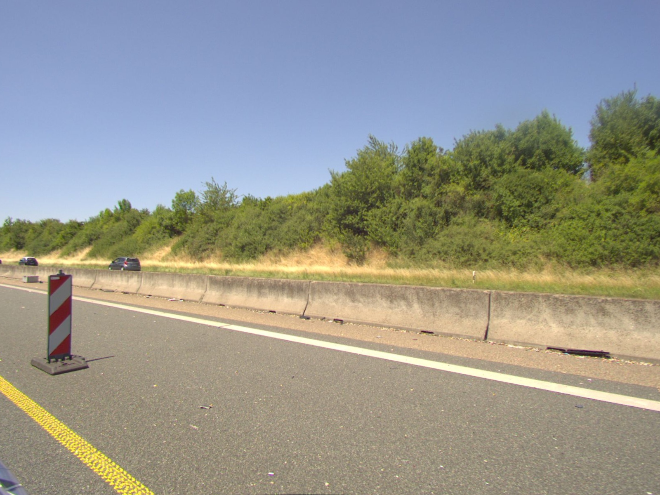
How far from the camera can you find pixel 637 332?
5.79 metres

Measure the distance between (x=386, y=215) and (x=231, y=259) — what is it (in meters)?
17.5

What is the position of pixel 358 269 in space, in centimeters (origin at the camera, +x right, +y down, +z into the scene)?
(217, 167, 3233)

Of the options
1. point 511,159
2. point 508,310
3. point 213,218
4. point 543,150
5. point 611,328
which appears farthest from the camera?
point 213,218

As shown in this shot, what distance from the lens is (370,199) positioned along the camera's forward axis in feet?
119

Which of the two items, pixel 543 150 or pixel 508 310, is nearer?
pixel 508 310

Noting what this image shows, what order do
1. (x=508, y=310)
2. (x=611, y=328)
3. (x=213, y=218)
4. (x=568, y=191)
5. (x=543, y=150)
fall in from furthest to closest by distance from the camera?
(x=213, y=218), (x=543, y=150), (x=568, y=191), (x=508, y=310), (x=611, y=328)

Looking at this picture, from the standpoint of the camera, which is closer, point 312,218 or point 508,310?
point 508,310

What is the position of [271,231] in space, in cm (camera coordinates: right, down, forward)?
(-625, -166, 4298)

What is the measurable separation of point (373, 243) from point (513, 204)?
11.5 meters

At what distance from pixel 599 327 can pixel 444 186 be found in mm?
28849

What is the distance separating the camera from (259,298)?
10.4 m

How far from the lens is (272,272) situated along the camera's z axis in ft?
113

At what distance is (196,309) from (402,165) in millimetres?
36177

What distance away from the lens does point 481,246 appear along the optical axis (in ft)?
91.5

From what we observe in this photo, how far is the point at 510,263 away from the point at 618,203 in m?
6.88

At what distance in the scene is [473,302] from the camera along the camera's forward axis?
7138 millimetres

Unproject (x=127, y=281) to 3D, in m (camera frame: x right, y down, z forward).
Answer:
(-7.54, 1.25, 14.91)

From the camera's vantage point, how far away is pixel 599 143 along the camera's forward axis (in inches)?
1211

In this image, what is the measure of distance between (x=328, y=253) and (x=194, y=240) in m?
22.5

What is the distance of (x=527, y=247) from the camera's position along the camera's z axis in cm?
2635

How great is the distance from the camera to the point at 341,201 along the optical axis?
39891 millimetres

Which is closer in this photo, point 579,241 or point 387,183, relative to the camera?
point 579,241
